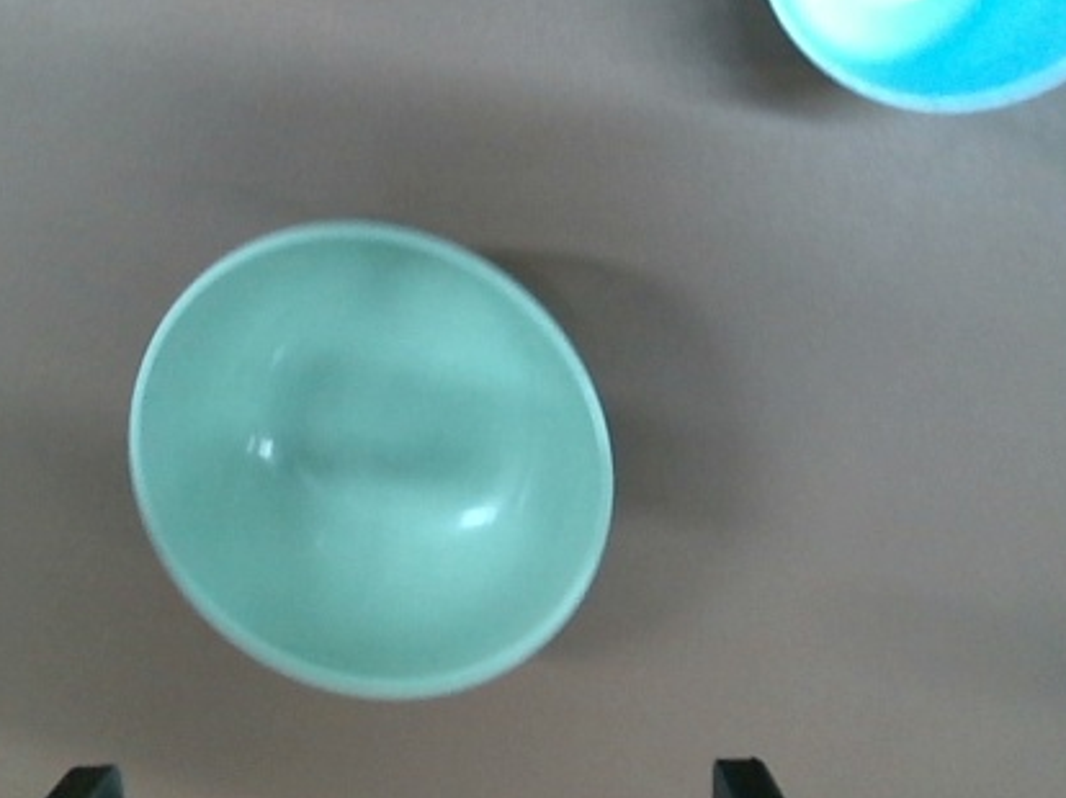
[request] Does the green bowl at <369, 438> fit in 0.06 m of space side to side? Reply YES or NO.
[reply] NO
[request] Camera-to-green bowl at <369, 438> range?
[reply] 0.318 m
